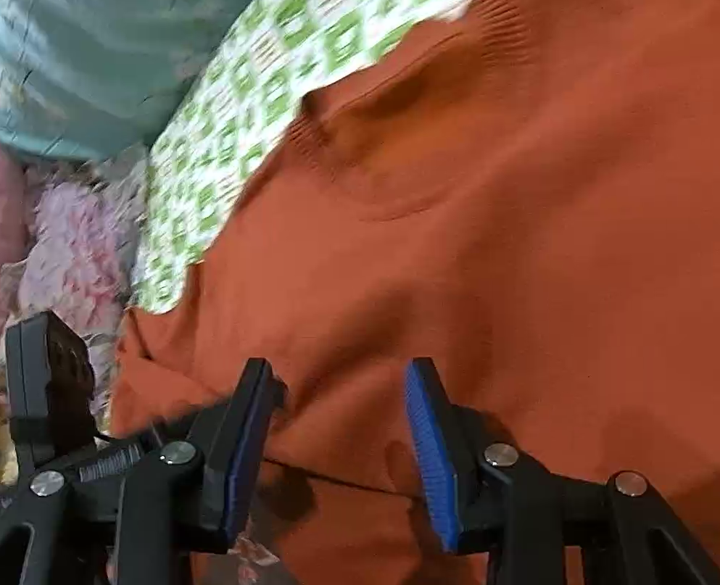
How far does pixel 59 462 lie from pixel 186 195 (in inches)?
13.89

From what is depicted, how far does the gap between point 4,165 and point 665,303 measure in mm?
790

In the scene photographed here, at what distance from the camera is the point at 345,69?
0.275 metres

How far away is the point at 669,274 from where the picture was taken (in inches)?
4.78

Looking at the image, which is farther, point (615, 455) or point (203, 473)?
point (615, 455)

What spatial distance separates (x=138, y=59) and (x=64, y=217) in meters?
0.285

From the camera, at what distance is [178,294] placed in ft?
1.463

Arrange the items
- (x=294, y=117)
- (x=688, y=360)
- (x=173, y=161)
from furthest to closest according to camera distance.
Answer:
(x=173, y=161)
(x=294, y=117)
(x=688, y=360)

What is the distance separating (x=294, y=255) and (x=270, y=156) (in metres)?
0.091

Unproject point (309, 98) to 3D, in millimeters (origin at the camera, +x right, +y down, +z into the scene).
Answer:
(-34, -133, 286)

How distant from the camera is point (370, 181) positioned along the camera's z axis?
26.0 cm

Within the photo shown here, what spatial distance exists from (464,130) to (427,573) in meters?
0.208

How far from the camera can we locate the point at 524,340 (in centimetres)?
15.8

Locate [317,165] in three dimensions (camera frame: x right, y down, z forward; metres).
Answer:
(-0.028, -0.085, 0.291)

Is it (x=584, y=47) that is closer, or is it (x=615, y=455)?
(x=615, y=455)

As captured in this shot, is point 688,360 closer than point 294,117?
Yes

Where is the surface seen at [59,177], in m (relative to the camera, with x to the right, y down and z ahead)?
(-0.472, -0.175, 0.574)

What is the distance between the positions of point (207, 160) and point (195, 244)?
0.085 m

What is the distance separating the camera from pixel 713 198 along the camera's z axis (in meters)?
0.112

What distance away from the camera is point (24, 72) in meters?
0.387

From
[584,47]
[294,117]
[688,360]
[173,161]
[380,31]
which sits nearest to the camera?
[688,360]

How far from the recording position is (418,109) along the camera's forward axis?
236 millimetres

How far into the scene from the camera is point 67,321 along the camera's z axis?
530 millimetres
